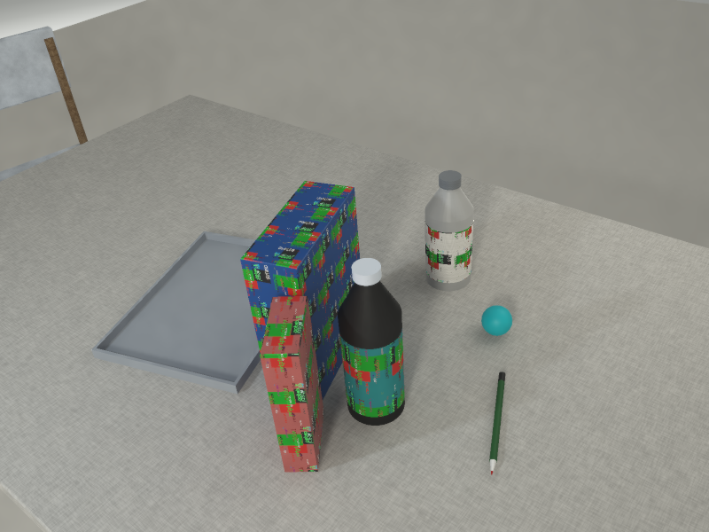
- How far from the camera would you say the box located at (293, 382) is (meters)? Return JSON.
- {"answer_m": 0.645}
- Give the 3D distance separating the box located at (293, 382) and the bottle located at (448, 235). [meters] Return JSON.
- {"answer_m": 0.352}
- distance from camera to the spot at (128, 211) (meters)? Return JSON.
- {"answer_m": 1.199}
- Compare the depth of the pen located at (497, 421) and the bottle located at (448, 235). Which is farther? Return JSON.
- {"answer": "bottle"}
